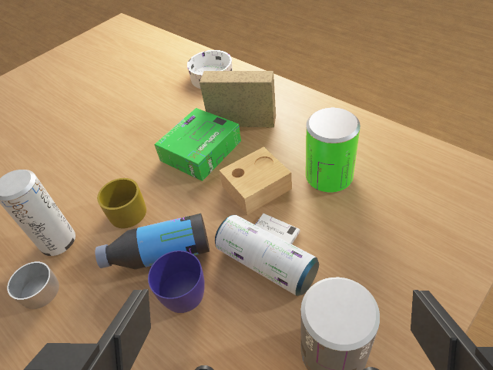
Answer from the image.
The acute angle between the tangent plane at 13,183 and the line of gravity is 90°.
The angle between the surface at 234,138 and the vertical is 0°.
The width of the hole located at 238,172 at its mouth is 0.020 metres.
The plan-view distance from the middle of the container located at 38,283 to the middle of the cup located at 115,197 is 0.161 metres.
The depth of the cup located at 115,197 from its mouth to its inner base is 0.046 metres.
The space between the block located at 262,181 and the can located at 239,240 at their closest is 0.029 metres.
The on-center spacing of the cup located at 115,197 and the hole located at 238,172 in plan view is 0.180 metres.
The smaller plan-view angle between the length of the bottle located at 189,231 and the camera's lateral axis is 12°.
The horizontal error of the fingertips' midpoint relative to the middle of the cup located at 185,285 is 0.234 metres.
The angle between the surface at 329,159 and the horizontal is 90°.
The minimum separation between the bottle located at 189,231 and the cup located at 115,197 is 0.034 metres.
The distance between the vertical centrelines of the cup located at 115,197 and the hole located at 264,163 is 0.222 metres.
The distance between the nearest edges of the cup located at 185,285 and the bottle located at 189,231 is 0.009 metres.
